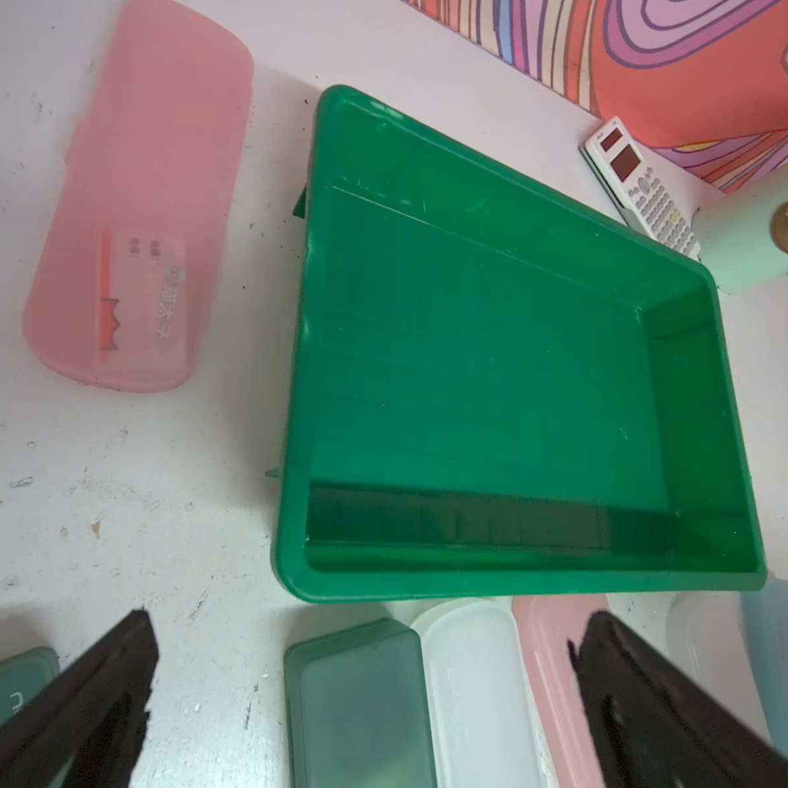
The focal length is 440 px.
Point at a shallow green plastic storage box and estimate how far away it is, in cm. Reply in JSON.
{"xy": [515, 450], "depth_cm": 31.6}
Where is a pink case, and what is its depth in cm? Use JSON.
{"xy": [116, 313], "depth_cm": 20.7}
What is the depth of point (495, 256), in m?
0.349
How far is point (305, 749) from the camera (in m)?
0.200
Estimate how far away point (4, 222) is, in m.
0.210
